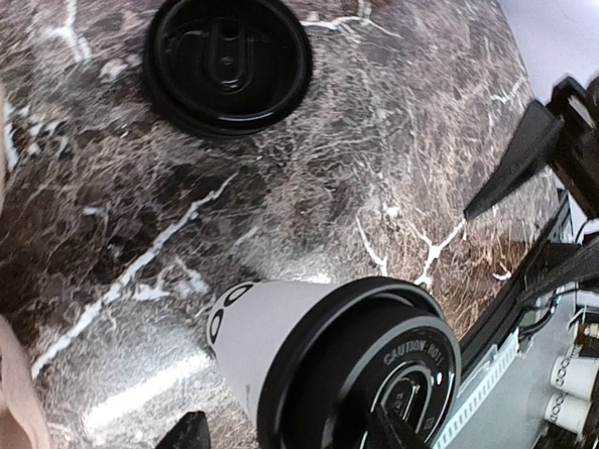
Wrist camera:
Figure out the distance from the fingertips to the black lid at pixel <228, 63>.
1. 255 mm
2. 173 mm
2.
